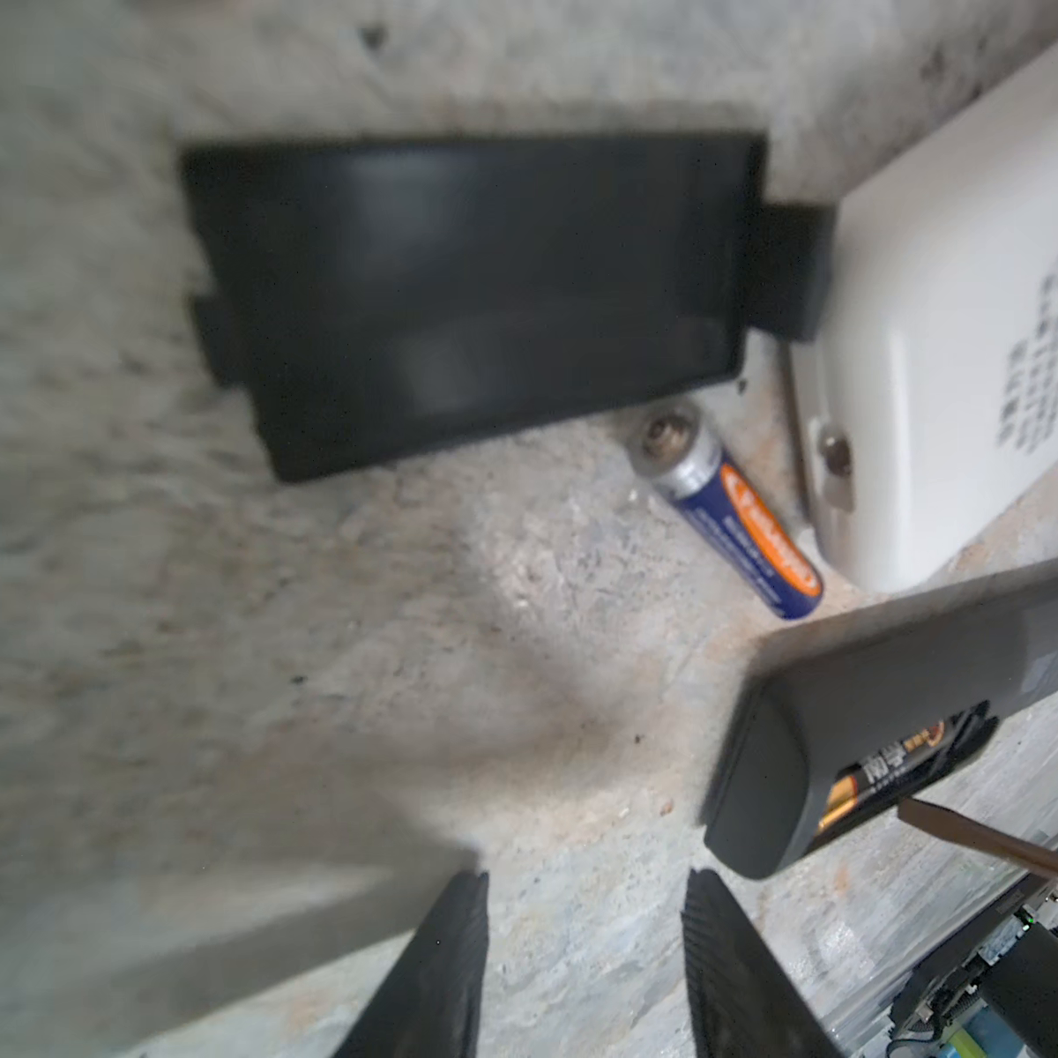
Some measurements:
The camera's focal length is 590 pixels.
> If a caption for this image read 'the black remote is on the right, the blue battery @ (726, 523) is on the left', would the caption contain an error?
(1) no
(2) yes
1
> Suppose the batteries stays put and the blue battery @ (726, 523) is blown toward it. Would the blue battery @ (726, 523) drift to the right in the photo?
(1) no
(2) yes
2
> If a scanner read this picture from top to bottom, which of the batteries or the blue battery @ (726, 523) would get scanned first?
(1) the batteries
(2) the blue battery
2
